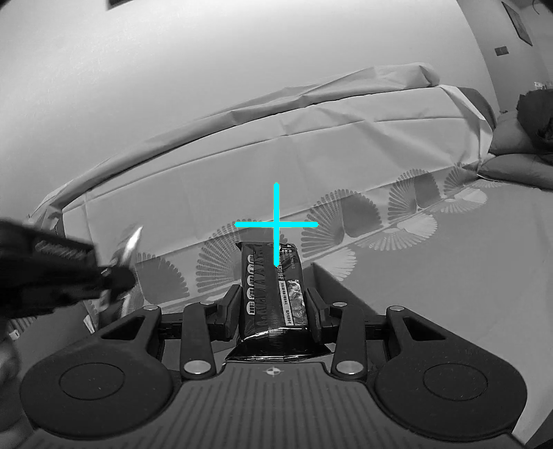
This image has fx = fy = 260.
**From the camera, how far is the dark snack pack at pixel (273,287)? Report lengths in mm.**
132

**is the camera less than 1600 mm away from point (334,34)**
yes

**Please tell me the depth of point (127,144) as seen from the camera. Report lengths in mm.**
736

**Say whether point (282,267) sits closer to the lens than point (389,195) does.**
yes

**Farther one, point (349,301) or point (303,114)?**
point (303,114)

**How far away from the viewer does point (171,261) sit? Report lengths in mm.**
651

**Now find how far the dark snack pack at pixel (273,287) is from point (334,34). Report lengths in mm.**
1112

